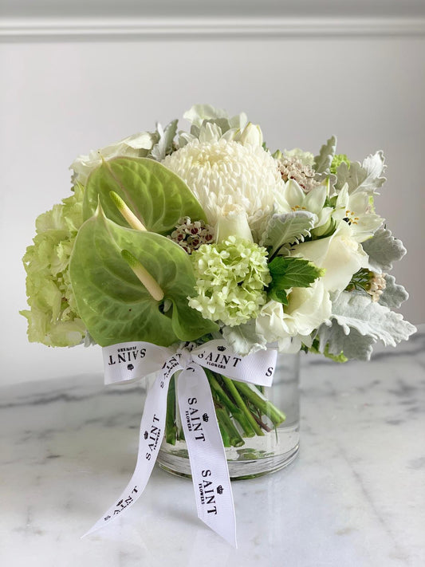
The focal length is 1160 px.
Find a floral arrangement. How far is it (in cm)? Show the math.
Position in the image: (219, 255)
Endpoints: (31, 246), (398, 258)
Size in pixels = √((398 − 31)² + (258 − 246)²) = 367 px
True size ≈ 28.9 cm
Depth = focal length × true size / size in pixels = 1160 × 28.9 / 367 = 91.3 cm
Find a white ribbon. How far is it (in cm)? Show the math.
Position in the image: (190, 415)
Endpoints: (180, 348), (209, 526)
Size in pixels = √((209 − 180)² + (526 − 348)²) = 180 px
True size ≈ 14.8 cm
Depth = focal length × true size / size in pixels = 1160 × 14.8 / 180 = 95.4 cm
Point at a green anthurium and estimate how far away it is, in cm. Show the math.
Position in the image: (125, 292)
Endpoints: (77, 238), (197, 338)
Size in pixels = √((197 − 77)² + (338 − 238)²) = 156 px
True size ≈ 12.3 cm
Depth = focal length × true size / size in pixels = 1160 × 12.3 / 156 = 91.5 cm
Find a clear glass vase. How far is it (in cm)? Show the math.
Position in the image: (242, 445)
Endpoints: (165, 469), (297, 397)
Size in pixels = √((297 − 165)² + (469 − 397)²) = 150 px
True size ≈ 13.1 cm
Depth = focal length × true size / size in pixels = 1160 × 13.1 / 150 = 101.3 cm
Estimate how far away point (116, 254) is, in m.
0.90
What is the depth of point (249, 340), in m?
0.89
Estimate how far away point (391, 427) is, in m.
1.13
